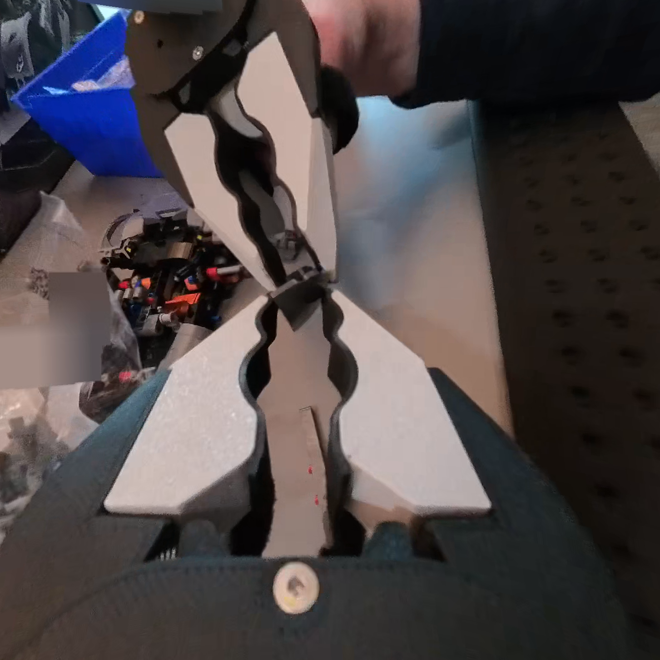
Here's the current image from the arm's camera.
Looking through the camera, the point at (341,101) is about 17.3 cm away.
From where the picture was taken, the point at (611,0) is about 23.5 cm away.
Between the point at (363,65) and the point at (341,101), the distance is 7.9 cm.
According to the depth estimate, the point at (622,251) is 21.9 cm from the camera.
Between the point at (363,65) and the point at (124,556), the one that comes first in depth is the point at (124,556).
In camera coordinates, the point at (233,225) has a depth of 15.9 cm.
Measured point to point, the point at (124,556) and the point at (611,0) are 35.3 cm apart.
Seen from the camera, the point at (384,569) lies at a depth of 5.1 cm.
